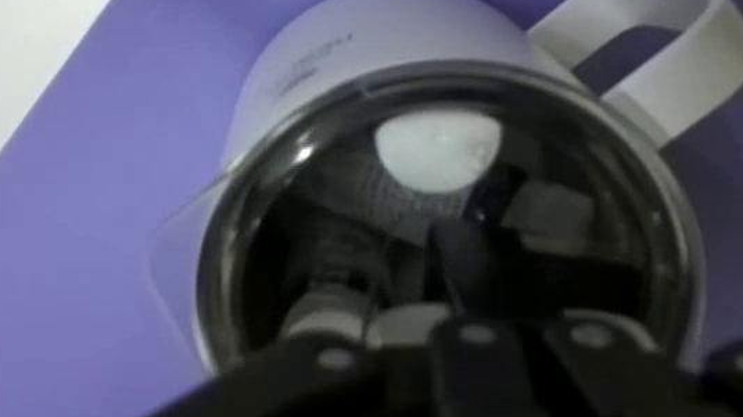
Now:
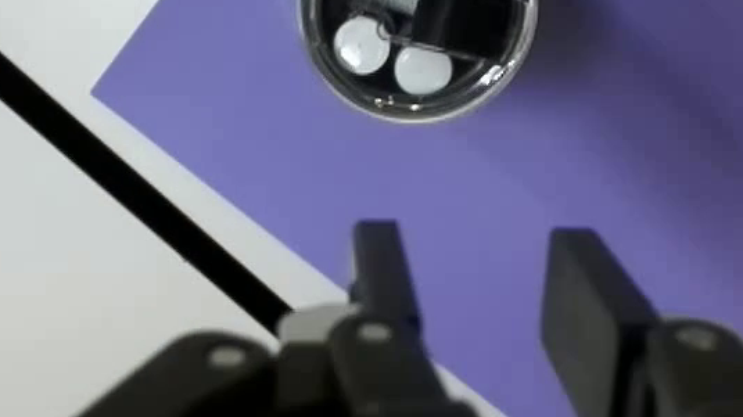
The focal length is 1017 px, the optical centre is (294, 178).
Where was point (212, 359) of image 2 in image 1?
on the gripper
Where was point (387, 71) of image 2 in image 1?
hidden
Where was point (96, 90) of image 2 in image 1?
out of view
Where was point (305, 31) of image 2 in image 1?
[207, 344]
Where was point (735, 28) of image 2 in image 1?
out of view
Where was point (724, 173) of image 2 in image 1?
out of view
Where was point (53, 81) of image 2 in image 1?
out of view
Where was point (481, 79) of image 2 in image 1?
out of view
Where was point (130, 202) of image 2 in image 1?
out of view
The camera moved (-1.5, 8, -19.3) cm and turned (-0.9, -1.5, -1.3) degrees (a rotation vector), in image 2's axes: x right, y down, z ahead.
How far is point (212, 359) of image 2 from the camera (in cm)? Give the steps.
In image 1: it moves with the camera, so can't triangulate
Estimated depth ≈ 11.9 cm
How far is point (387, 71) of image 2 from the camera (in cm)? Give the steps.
In image 1: hidden, so can't triangulate
Estimated depth ≈ 38.3 cm
